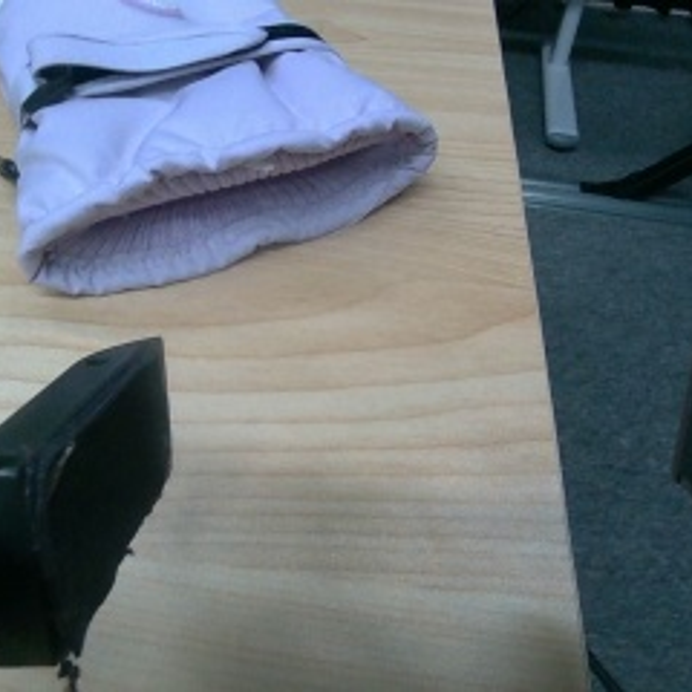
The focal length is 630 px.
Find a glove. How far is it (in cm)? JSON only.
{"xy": [209, 148], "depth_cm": 15.5}
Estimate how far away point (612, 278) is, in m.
1.097
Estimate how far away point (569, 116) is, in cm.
139.1
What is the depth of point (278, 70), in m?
0.186
